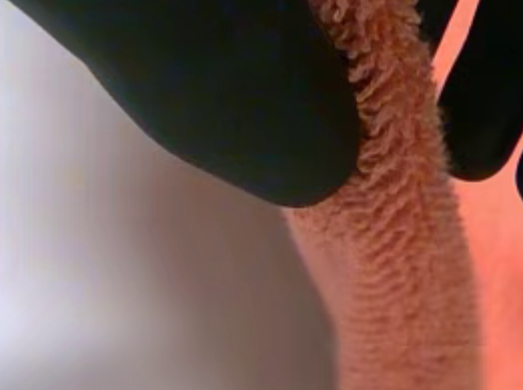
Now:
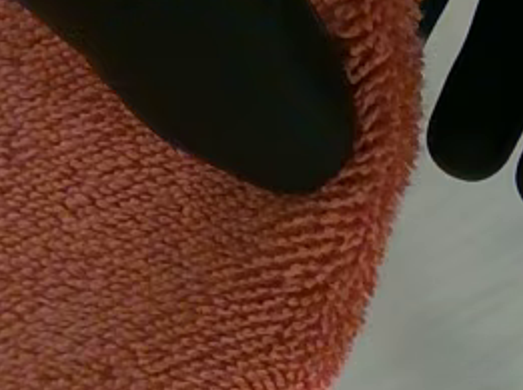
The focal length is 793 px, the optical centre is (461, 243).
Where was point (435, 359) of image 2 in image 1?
out of view
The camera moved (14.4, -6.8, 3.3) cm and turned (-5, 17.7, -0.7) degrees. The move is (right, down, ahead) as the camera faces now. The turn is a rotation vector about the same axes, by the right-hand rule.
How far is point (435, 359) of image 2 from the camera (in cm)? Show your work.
Same point in image 1: out of view, so can't triangulate
Depth ≈ 56.0 cm
